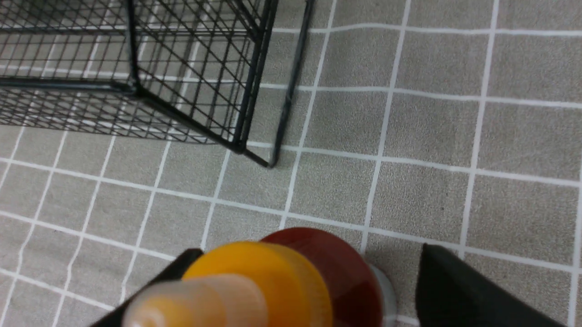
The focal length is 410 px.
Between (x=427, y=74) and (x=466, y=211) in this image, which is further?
(x=427, y=74)

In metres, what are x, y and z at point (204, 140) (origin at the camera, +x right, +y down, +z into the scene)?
(-0.065, -0.021, 0.282)

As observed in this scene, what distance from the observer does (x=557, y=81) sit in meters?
0.219

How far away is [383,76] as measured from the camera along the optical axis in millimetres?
250

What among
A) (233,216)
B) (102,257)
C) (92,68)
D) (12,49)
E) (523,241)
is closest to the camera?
(523,241)

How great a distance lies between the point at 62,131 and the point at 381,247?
0.867 feet

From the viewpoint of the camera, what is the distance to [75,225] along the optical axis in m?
0.297

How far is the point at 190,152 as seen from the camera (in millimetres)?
280

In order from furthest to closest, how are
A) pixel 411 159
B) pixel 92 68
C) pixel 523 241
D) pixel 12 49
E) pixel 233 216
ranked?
pixel 12 49, pixel 92 68, pixel 233 216, pixel 411 159, pixel 523 241

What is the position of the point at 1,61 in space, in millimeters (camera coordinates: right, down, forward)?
(-283, -104, 390)

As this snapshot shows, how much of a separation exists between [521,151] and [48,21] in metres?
0.396

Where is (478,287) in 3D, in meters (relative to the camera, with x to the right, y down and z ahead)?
(0.038, 0.025, 0.089)

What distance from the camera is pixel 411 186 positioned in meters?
0.228

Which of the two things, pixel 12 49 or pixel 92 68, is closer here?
pixel 92 68

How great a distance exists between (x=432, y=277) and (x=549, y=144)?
14.9 centimetres

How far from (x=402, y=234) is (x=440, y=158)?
0.153 feet

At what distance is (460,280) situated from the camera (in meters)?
0.092

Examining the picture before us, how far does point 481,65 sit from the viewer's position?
0.765 ft

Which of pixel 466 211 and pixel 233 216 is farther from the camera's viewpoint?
pixel 233 216

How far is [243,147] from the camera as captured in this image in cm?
21.0

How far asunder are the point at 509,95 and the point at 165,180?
217mm

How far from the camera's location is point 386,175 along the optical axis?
0.234 metres

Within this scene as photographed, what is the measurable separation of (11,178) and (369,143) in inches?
11.39
